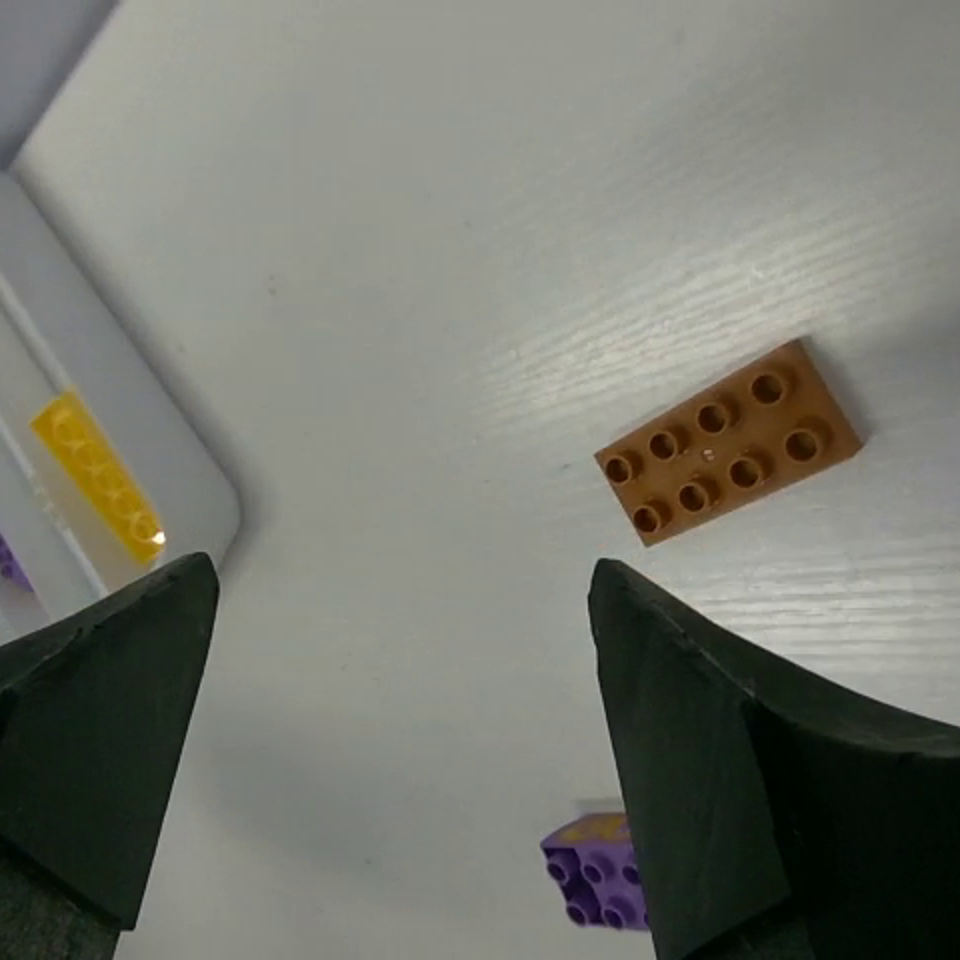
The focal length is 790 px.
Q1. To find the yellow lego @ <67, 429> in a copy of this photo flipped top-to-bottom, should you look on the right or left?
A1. left

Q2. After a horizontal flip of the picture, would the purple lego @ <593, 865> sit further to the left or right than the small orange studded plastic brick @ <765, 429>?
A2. right

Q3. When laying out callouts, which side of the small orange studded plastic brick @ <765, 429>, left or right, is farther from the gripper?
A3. right

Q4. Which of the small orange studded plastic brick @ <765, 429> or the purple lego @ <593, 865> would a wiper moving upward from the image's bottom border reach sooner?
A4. the purple lego

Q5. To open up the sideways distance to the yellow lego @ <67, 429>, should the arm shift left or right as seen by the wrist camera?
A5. right

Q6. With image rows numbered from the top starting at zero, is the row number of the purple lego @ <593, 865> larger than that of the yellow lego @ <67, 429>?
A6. yes

